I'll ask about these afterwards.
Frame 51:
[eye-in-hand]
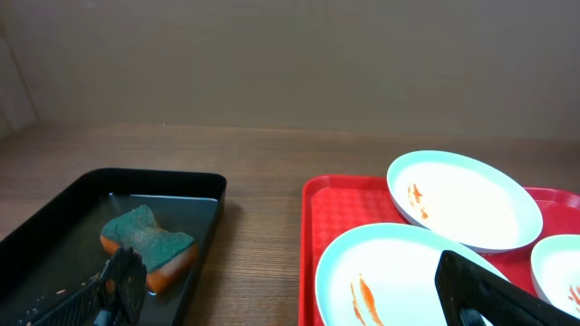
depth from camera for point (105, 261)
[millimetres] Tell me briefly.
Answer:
Looking through the camera, point (105, 261) is about 298 mm away.
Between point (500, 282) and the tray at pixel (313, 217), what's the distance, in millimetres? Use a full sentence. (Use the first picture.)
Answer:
Taking depth into account, point (500, 282) and the tray at pixel (313, 217) are 304 mm apart.
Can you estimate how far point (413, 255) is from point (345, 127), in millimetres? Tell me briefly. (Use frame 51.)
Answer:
The 3D distance between point (345, 127) and point (413, 255) comes to 347 mm.
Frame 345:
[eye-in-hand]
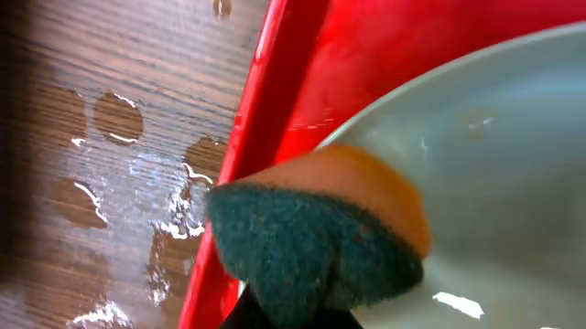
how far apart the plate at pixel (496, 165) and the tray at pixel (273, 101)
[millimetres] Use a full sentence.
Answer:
The tray at pixel (273, 101) lies at a distance from the plate at pixel (496, 165) of about 68 mm.
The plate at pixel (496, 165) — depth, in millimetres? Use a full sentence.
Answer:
The distance between the lens and the plate at pixel (496, 165) is 86 mm.
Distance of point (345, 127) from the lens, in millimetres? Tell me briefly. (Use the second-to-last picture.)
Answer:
Looking through the camera, point (345, 127) is about 615 mm away.
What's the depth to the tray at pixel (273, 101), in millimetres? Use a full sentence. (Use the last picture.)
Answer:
The distance between the camera and the tray at pixel (273, 101) comes out to 90 mm.
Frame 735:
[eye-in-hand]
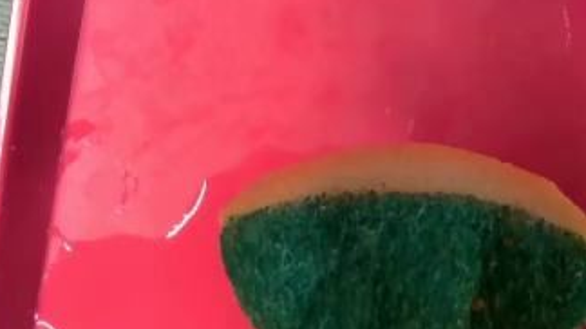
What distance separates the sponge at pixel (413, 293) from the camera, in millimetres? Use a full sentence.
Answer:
The sponge at pixel (413, 293) has a depth from the camera of 73 mm.
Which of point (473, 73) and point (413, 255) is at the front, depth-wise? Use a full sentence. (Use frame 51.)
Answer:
Of point (473, 73) and point (413, 255), nearest the camera position is point (413, 255).
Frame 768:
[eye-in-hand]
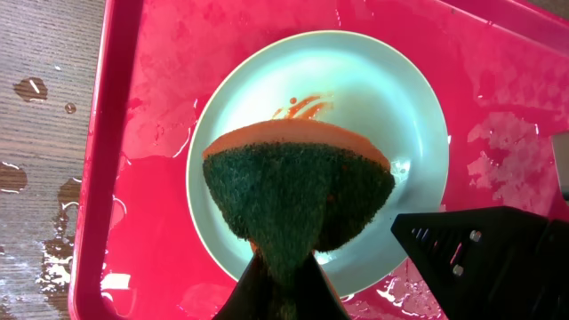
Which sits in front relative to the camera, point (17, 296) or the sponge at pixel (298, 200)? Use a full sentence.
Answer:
Of point (17, 296) and the sponge at pixel (298, 200), nearest the camera position is the sponge at pixel (298, 200).
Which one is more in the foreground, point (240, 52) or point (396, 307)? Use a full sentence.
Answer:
For point (240, 52) versus point (396, 307), closer to the camera is point (240, 52).
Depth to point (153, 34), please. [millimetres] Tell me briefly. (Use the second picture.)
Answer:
In camera coordinates, point (153, 34) has a depth of 95 mm.
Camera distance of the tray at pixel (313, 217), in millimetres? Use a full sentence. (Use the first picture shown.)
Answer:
The z-distance from the camera to the tray at pixel (313, 217) is 371 mm.
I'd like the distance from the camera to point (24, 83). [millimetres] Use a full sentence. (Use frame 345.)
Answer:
Seen from the camera, point (24, 83) lies at a depth of 105 mm.
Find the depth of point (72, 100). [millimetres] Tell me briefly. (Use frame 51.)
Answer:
The distance between the lens and point (72, 100) is 587 mm.
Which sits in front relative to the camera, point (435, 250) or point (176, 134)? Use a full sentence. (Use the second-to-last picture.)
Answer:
Comparing point (435, 250) with point (176, 134), the nearer to the camera is point (435, 250).
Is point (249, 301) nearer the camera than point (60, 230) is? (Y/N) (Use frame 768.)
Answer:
Y.
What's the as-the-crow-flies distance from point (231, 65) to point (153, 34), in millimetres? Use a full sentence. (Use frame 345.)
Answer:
Point (153, 34) lies at a distance from point (231, 65) of about 27 mm.
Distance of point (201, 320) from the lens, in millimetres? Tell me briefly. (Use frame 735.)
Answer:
From the lens, point (201, 320) is about 197 mm away.
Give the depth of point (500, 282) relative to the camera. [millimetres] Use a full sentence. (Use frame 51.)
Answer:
Relative to the camera, point (500, 282) sits at a depth of 70 mm.
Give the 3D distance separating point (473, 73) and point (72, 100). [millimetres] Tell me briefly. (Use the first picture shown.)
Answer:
From point (473, 73) to point (72, 100) it is 794 mm.
